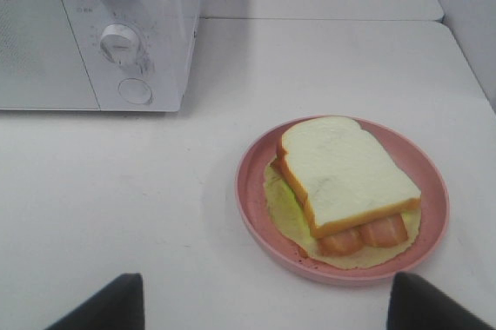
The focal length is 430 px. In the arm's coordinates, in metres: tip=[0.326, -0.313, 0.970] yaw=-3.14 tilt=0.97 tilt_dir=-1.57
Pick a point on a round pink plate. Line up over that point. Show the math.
Round pink plate: at (428, 218)
Where the gripper would land: below the picture
Gap right in the picture ≈ 0.163 m
Gap up in the picture ≈ 0.178 m
Picture right, in the arm's axes = (cos(yaw), sin(yaw)) = (cos(-3.14), sin(-3.14)) = (-1.000, -0.002)
Picture up, in the arm's axes = (-sin(yaw), cos(yaw)) = (0.002, -1.000)
Move = gap right · picture right + gap up · picture up = 0.163 · (-1.000, -0.002) + 0.178 · (0.002, -1.000) = (-0.163, -0.178) m
Target = tip + move = (0.326, -0.313) + (-0.163, -0.178) = (0.163, -0.491) m
Length of the move = √((-0.163)² + (-0.178)²) = 0.241 m
Lined up already (within 0.02 m)? 0.241 ≥ 0.02, so no
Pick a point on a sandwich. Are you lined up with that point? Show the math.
Sandwich: at (345, 172)
Where the gripper would land: below the picture
Gap right in the picture ≈ 0.081 m
Gap up in the picture ≈ 0.210 m
Picture right, in the arm's axes = (cos(yaw), sin(yaw)) = (cos(-3.14), sin(-3.14)) = (-1.000, -0.002)
Picture up, in the arm's axes = (-sin(yaw), cos(yaw)) = (0.002, -1.000)
Move = gap right · picture right + gap up · picture up = 0.081 · (-1.000, -0.002) + 0.210 · (0.002, -1.000) = (-0.081, -0.210) m
Target = tip + move = (0.326, -0.313) + (-0.081, -0.210) = (0.245, -0.523) m
Length of the move = √((-0.081)² + (-0.210)²) = 0.225 m
Lined up (within 0.02 m)? 0.225 ≥ 0.02, so no
